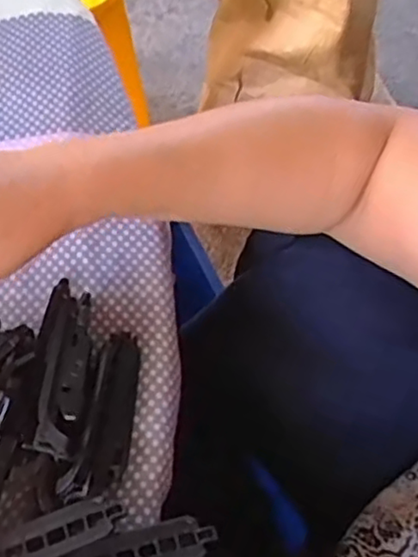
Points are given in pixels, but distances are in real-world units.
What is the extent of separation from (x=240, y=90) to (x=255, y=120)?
0.786 meters

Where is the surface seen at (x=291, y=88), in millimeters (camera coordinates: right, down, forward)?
(125, -300, 1060)

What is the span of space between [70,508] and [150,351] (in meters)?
0.091

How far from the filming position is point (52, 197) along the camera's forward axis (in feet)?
0.921

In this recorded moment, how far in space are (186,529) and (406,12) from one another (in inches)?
57.80

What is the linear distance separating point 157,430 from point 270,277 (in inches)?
6.20

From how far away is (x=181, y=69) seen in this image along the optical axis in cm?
136.3

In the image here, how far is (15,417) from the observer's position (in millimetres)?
290

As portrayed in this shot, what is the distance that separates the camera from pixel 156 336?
1.135 ft

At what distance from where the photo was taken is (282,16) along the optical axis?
0.996 meters

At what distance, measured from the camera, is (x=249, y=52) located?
1.064 m

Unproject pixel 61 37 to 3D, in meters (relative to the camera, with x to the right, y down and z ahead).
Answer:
(-0.100, -0.161, 0.429)

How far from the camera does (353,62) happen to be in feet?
3.182

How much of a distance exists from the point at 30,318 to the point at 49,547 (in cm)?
11.9

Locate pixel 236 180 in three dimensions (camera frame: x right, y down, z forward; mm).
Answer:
(13, -51, 346)

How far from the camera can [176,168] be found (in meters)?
0.325

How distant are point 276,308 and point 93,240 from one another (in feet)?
0.476

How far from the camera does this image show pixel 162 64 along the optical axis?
53.07 inches
